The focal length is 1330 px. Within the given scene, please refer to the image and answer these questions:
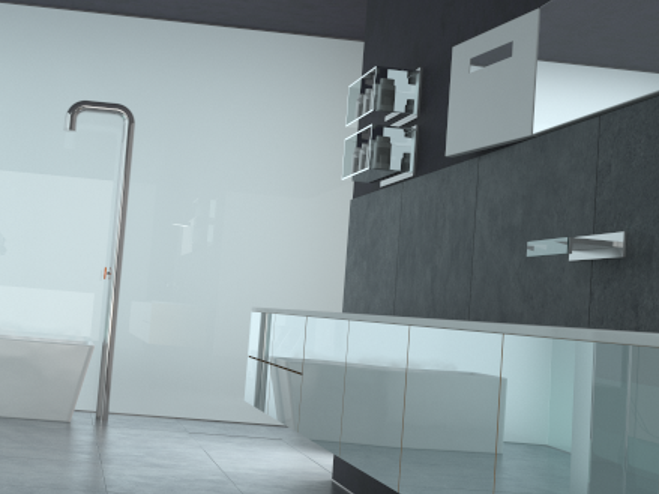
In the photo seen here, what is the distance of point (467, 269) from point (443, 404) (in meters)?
2.40

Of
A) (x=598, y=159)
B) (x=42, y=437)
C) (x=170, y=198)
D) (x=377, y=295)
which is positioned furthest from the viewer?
(x=170, y=198)

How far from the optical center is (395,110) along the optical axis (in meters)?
7.44

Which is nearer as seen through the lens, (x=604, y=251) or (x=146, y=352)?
(x=604, y=251)

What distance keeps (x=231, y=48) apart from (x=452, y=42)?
20.2ft

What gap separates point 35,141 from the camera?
40.6 ft

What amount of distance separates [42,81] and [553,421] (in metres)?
10.1

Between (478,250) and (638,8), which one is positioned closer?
(638,8)

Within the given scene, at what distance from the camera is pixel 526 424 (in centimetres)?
322

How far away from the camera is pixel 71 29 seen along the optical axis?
12.5 meters

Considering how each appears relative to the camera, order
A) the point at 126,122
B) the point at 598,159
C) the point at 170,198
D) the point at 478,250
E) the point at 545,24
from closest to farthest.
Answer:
1. the point at 598,159
2. the point at 545,24
3. the point at 478,250
4. the point at 126,122
5. the point at 170,198

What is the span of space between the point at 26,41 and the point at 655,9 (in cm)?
900

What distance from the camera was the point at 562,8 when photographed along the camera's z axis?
5.24 meters

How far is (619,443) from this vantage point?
2.70 metres

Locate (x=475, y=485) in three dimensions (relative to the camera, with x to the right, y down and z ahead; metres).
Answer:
(0.38, 0.62, 3.56)

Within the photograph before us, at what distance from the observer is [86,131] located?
40.9ft

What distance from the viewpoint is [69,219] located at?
12414 millimetres

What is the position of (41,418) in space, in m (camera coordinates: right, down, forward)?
(-2.43, 1.44, 11.16)

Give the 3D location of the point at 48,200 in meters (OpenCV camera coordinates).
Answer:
(-2.64, -0.44, 12.39)

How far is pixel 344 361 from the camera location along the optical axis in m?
5.28

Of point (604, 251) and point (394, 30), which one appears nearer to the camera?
point (604, 251)

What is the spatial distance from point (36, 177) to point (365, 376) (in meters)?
8.08

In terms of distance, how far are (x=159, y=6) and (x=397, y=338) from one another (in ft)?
27.1
